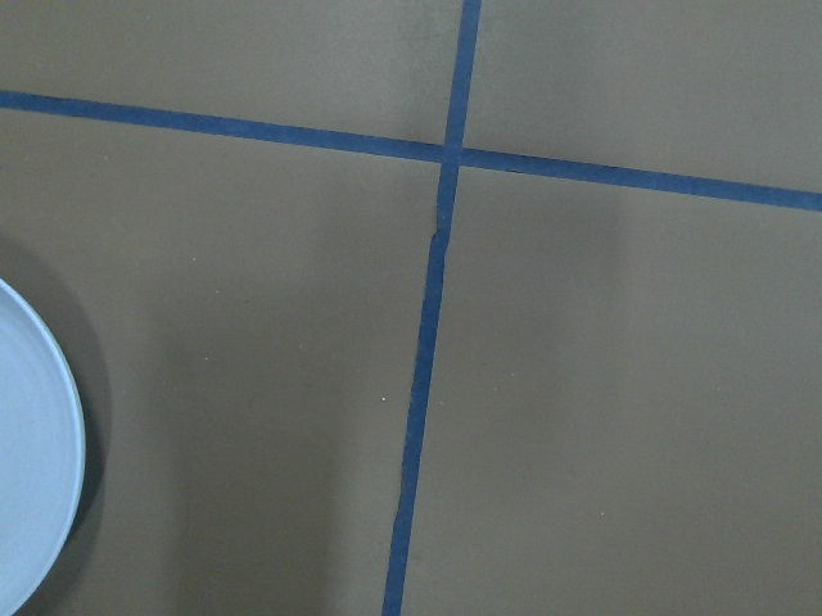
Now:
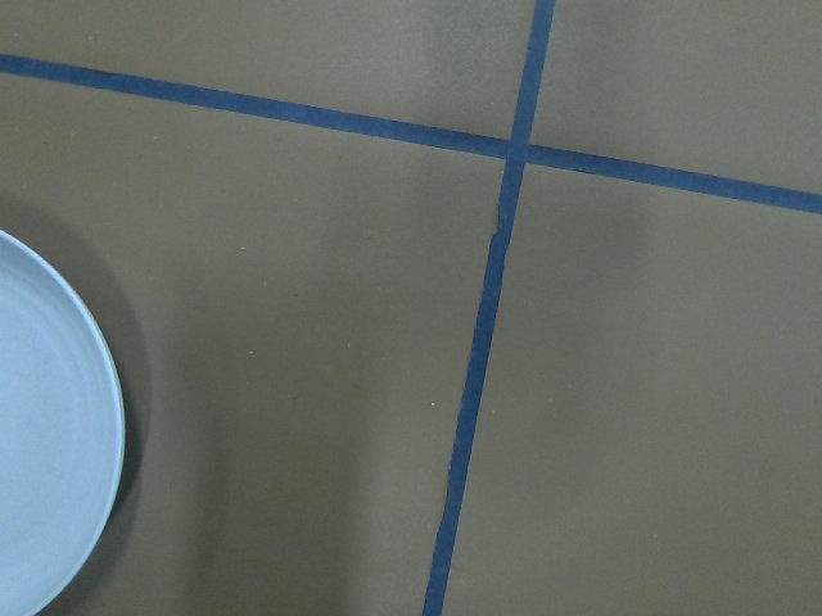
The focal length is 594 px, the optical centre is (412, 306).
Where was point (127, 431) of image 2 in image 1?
[89, 441]
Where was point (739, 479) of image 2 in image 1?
[678, 455]
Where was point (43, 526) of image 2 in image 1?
[9, 538]
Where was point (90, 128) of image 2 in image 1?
[42, 152]
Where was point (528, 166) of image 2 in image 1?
[463, 169]
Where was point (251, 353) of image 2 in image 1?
[206, 359]
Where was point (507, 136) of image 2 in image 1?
[441, 141]
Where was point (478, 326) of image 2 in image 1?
[422, 322]
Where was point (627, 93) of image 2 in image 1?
[551, 95]
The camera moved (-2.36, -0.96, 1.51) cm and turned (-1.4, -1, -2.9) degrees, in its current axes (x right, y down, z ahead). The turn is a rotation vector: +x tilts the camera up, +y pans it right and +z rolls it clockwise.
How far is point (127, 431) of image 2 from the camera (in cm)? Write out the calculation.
In image 1: (89, 441)
Lens distortion: small
Without the rotation = (89, 441) rotated by (1.4, 1, 2.9) degrees = (98, 409)
Shift in x = 98 - 127 = -29 px
Pixels from centre = 98 - 412 = -314 px
Depth = (focal length * move right - pixels from centre * move ahead) / shift = (594 * (-2.36) - (-314) * 1.51) / (-29) = (-1401.84 - (-474.14)) / (-29) = -927.7 / (-29) = 32.0 cm
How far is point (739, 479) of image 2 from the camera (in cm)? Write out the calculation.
In image 1: (678, 455)
Lens distortion: small
Without the rotation = (678, 455) rotated by (1.4, 1, 2.9) degrees = (681, 454)
Shift in x = 681 - 739 = -58 px
Pixels from centre = 681 - 412 = 269 px
Depth = (focal length * move right - pixels from centre * move ahead) / shift = (594 * (-2.36) - 269 * 1.51) / (-58) = (-1401.84 - 406.19) / (-58) = -1808.03 / (-58) = 31.2 cm
